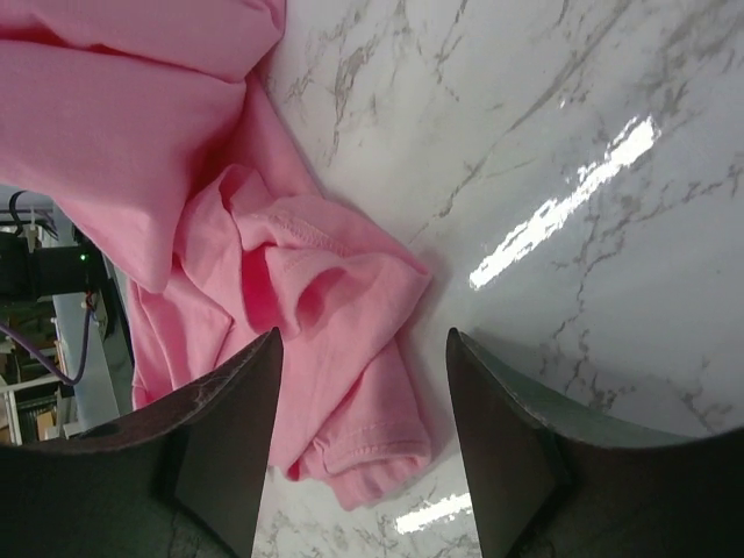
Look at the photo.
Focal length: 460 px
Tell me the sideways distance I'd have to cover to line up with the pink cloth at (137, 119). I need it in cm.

9.7 centimetres left

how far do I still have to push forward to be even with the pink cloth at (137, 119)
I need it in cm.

9.8 centimetres

